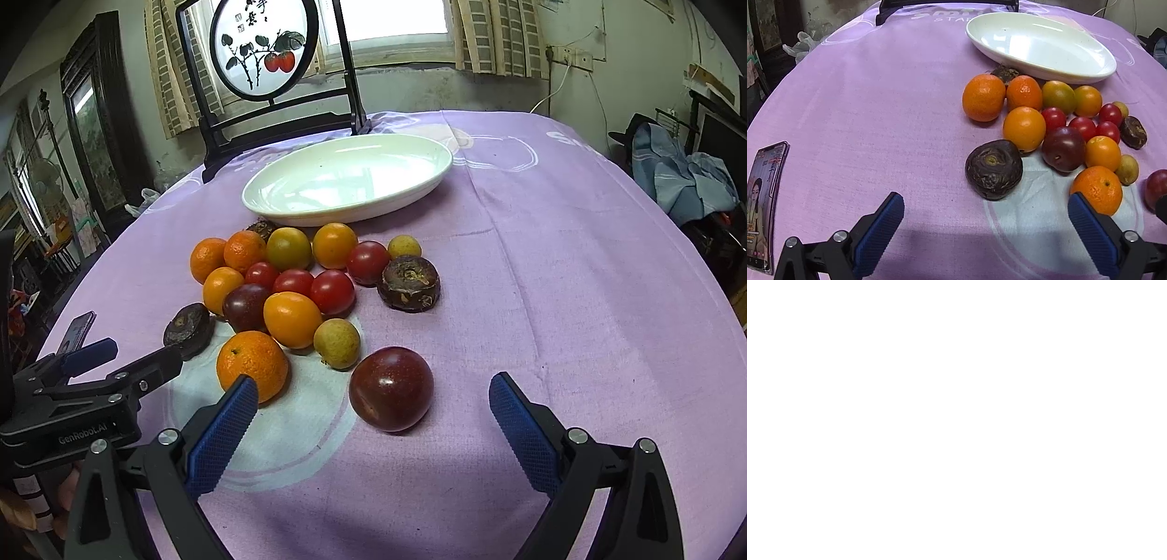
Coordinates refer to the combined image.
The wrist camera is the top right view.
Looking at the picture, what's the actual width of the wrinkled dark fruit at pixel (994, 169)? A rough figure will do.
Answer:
4 cm
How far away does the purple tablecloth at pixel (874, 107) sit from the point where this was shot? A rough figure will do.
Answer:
20 cm
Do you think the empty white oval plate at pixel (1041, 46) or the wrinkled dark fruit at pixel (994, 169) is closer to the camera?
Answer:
the wrinkled dark fruit
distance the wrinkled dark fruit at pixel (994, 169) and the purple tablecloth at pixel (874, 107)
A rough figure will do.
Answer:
15 cm
